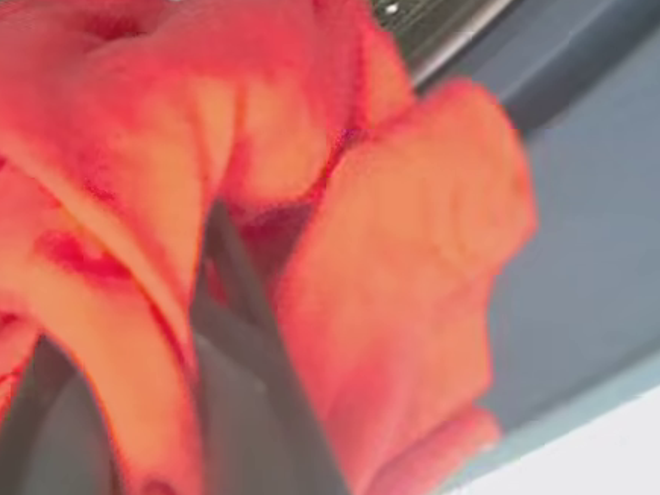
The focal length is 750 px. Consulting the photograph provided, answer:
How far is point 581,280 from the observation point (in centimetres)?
18.0

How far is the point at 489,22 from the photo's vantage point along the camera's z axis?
19.7 cm

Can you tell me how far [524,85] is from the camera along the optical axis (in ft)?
0.615

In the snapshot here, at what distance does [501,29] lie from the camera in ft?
0.638

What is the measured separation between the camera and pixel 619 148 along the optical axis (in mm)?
174

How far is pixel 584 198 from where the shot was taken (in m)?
0.179

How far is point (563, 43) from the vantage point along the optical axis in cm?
18.3

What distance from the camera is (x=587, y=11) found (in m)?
0.180
